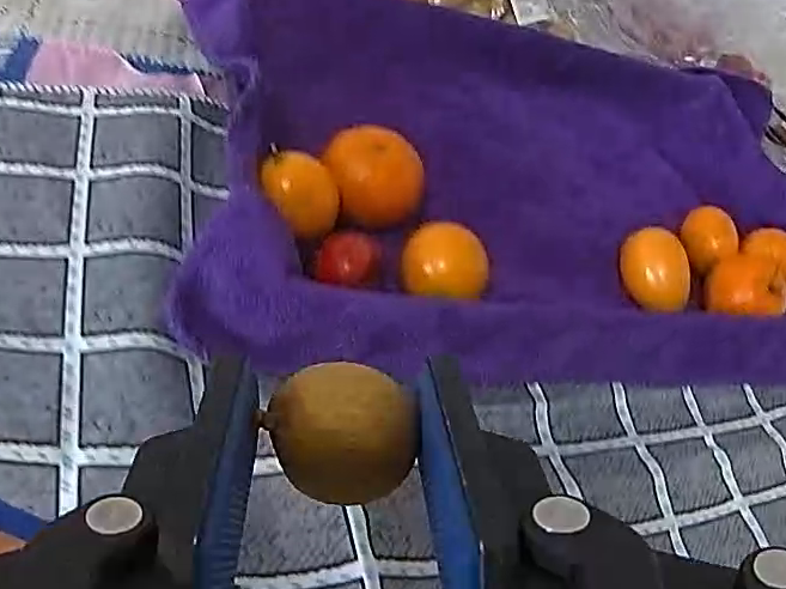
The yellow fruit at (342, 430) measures 23 millimetres across.
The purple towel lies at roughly 383 millimetres from the camera.
